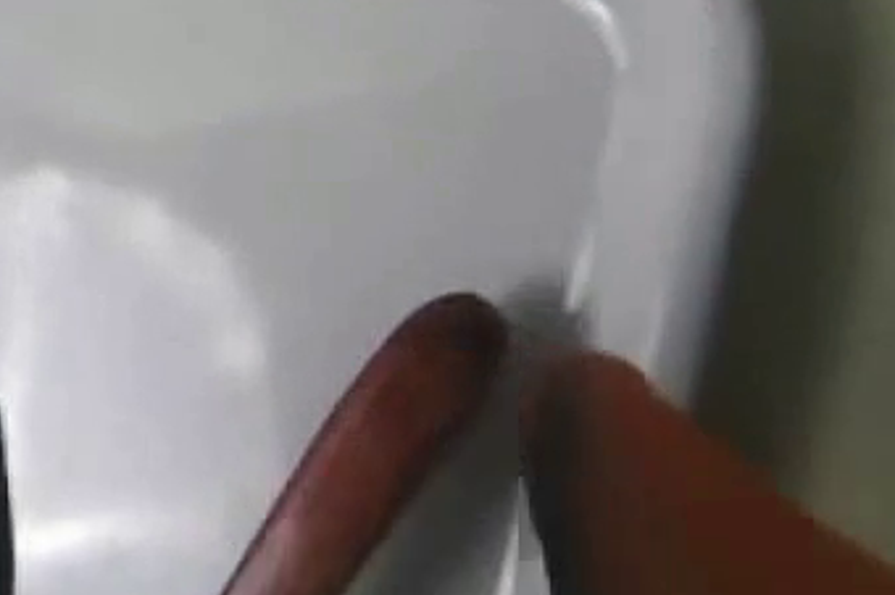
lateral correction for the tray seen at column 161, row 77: Left.
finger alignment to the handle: 0.7 cm right / 2.8 cm down.
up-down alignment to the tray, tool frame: 1.2 cm up.
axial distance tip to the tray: 8.5 cm.
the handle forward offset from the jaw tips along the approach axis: 2.9 cm.
